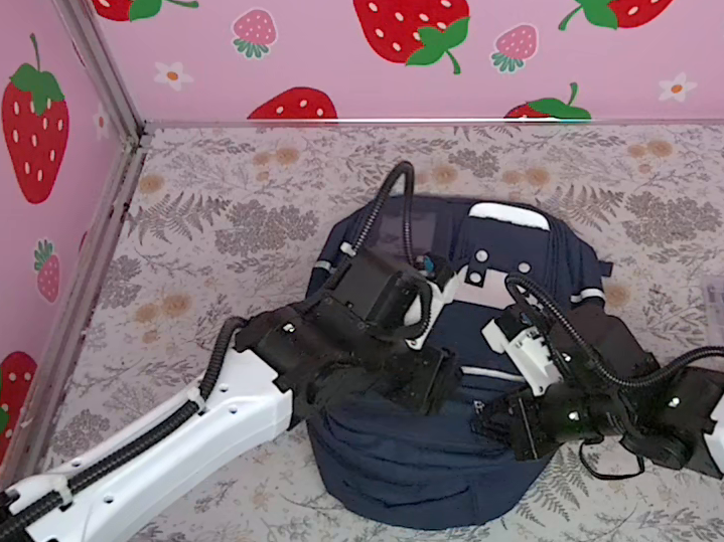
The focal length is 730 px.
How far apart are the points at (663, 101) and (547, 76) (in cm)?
21.2
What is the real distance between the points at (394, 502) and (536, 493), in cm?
17.2
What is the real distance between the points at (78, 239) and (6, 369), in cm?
25.8
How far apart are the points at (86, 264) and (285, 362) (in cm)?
71.4
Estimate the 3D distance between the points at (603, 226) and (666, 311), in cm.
15.9
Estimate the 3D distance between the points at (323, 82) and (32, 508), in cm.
87.9
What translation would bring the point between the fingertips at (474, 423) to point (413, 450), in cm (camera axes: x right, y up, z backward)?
-6.7, -2.8, 0.6
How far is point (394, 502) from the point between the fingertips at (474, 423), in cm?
12.2
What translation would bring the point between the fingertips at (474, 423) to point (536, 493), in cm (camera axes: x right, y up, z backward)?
7.4, -9.9, -5.7
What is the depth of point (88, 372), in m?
0.959
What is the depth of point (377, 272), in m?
0.612
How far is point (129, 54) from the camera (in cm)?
115.5
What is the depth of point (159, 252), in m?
1.085
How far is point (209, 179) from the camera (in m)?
1.175
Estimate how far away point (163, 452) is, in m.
0.473
